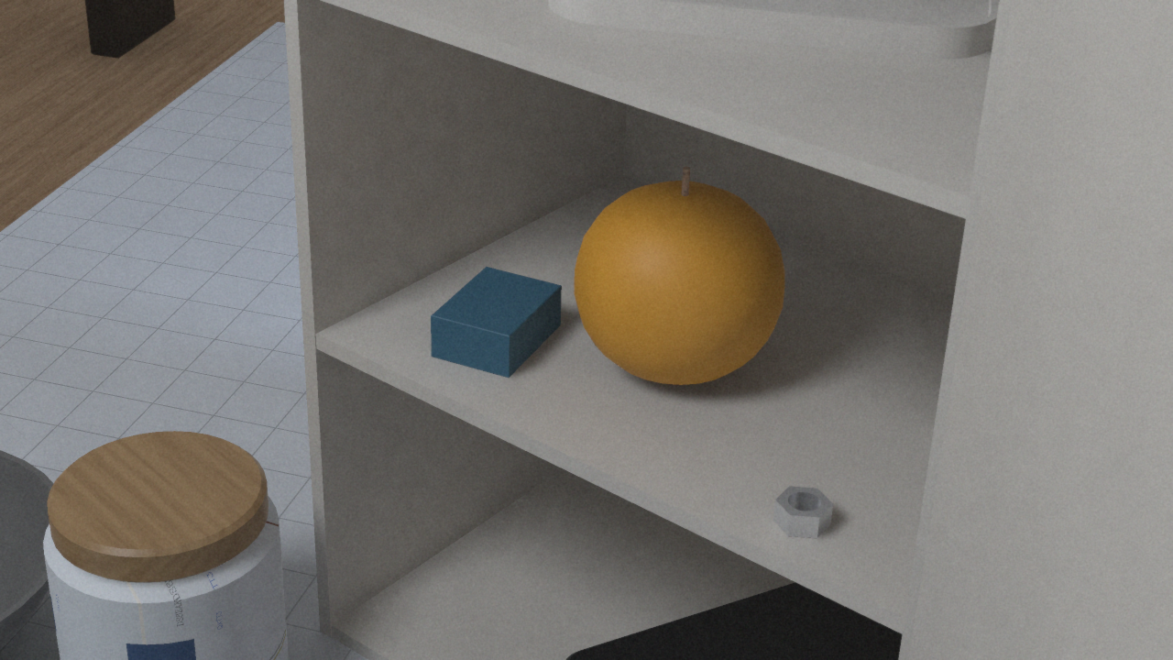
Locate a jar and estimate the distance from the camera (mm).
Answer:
(166,553), 638 mm

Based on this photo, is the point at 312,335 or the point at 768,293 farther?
the point at 312,335

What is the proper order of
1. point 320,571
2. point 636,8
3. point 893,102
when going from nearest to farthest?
point 893,102, point 636,8, point 320,571

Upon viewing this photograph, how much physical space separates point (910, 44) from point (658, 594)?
11.90 inches

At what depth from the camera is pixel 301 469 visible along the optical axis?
0.847 meters

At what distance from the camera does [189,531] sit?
647 mm

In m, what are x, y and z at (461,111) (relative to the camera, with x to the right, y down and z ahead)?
(-0.049, -0.085, 0.692)

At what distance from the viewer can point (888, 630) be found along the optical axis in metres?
0.734

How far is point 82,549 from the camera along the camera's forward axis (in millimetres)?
641

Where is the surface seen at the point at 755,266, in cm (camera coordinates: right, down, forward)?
(5.8, -2.2, 61.2)

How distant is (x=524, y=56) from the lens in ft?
1.793

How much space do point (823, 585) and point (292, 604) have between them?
29.1 centimetres

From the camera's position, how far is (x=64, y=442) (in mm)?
861

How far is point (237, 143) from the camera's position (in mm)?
1166

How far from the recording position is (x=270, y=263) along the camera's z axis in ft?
3.360

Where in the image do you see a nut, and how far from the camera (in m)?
[803, 511], 0.565 m

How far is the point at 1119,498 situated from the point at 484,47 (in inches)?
10.90

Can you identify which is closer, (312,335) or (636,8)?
(636,8)

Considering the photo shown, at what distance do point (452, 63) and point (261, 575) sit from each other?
20.6 centimetres
